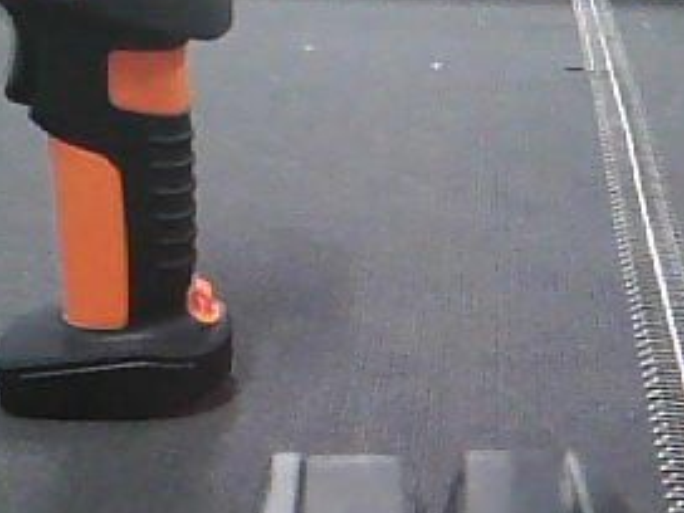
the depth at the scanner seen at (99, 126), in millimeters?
391 millimeters
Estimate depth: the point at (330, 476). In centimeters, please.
11 centimeters
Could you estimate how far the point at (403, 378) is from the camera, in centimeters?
44 centimeters
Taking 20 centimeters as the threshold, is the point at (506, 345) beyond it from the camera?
yes
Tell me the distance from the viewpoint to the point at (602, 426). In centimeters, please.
41 centimeters
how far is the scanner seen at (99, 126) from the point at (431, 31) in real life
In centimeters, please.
51 centimeters
